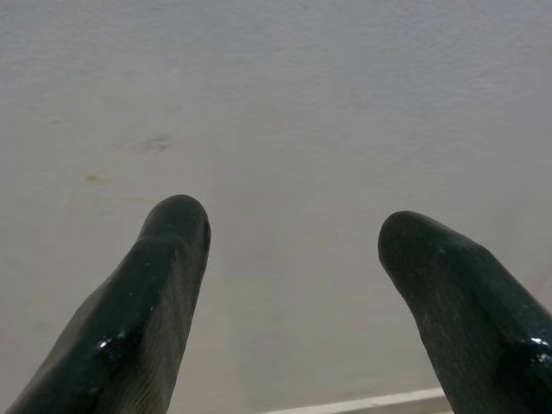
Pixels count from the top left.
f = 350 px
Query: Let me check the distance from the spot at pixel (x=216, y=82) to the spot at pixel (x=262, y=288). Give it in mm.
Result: 271
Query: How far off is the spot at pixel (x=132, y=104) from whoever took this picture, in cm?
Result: 32.5
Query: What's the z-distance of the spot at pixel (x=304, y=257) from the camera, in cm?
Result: 44.5
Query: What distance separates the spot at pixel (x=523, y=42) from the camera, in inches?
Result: 12.8
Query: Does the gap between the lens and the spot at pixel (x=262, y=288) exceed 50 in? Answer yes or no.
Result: No.
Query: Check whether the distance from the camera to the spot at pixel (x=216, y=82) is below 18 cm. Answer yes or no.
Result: No.
